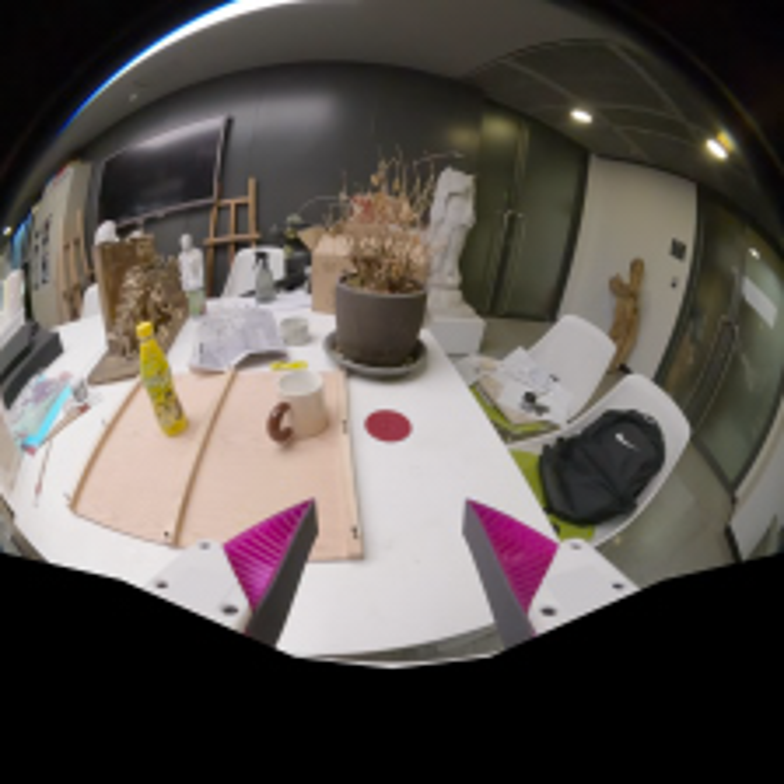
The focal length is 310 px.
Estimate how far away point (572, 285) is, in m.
3.451
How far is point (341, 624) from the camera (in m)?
0.284
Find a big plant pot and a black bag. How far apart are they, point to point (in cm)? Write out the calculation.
Big plant pot: pixel (379, 327), depth: about 66.9 cm
Black bag: pixel (596, 463), depth: about 76.3 cm
Difference across the image: about 74.7 cm
Depth difference = 76.3 - 66.9 = 9.4 cm
Straight-line distance = sqrt(difference across the image^2 + depth difference^2) = sqrt(74.7^2 + 9.4^2) = 75.3 cm
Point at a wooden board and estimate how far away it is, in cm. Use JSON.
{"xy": [194, 474], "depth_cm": 42.1}
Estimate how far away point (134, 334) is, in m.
0.615
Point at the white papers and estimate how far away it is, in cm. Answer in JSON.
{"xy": [239, 337], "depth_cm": 81.9}
